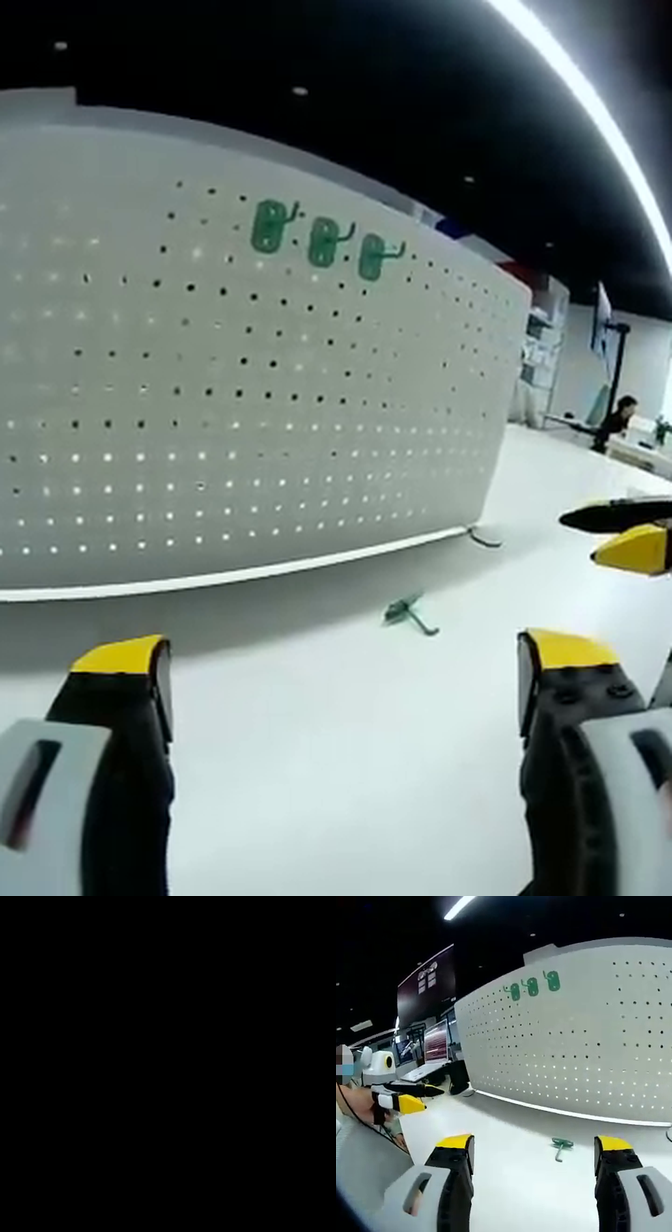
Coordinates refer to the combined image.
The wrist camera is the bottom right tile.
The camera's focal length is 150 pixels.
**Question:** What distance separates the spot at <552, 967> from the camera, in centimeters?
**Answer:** 24.8 centimeters

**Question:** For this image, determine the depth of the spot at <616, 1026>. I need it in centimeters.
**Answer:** 20.0 centimeters

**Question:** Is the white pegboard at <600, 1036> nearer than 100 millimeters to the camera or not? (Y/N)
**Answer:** N

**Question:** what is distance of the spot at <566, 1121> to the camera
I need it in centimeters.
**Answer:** 30.8 centimeters

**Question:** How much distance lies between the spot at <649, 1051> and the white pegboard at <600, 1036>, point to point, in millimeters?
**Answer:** 103 millimeters

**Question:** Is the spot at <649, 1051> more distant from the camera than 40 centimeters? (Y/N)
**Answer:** N

